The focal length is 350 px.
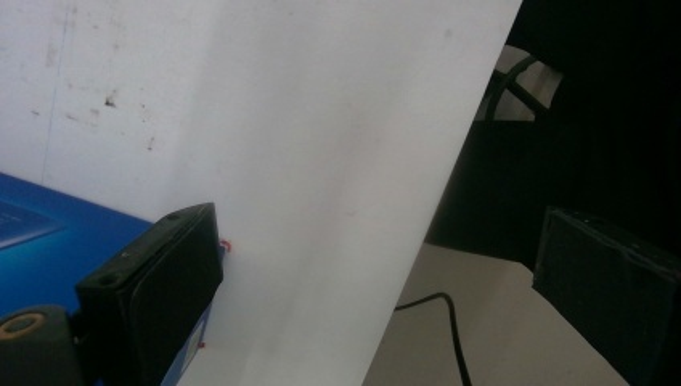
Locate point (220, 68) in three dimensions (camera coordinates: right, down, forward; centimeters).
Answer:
(-8.6, -8.9, 24.9)

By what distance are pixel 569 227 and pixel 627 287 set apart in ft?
0.059

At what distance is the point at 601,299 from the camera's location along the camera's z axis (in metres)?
0.072

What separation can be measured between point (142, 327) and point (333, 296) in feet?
0.742

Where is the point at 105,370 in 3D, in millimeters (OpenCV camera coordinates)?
(-43, 32, 63)

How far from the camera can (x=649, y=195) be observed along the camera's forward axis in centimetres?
32.0

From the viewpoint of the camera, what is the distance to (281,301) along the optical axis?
28.3cm

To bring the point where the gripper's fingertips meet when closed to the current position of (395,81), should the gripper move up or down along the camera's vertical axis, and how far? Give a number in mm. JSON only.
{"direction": "up", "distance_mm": 87}

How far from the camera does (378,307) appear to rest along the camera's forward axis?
0.924 ft

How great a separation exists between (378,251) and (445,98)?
0.408ft

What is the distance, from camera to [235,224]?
272 mm

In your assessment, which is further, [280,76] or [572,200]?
[572,200]

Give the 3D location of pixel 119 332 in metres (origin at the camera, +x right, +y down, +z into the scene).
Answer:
(-0.039, 0.025, 0.061)

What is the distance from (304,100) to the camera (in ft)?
0.827

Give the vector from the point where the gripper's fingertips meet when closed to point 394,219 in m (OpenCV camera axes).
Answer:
(0.031, 0.013, 0.154)

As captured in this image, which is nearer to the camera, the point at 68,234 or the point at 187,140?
the point at 68,234

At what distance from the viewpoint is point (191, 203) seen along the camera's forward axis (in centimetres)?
27.0

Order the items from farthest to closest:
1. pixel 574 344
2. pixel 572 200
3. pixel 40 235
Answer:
1. pixel 574 344
2. pixel 572 200
3. pixel 40 235

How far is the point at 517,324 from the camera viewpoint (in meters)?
0.973

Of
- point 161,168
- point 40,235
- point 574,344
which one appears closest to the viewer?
point 40,235

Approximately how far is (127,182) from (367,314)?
21.4 cm

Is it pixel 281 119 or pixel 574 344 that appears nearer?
pixel 281 119

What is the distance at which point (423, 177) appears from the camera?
261 mm

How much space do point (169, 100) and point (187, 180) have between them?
0.060 meters

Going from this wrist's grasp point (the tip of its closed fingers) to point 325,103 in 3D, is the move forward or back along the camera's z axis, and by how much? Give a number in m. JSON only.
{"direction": "forward", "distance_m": 0.139}

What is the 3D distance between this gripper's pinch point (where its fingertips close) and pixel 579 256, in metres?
0.057

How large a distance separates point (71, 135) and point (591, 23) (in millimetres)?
502
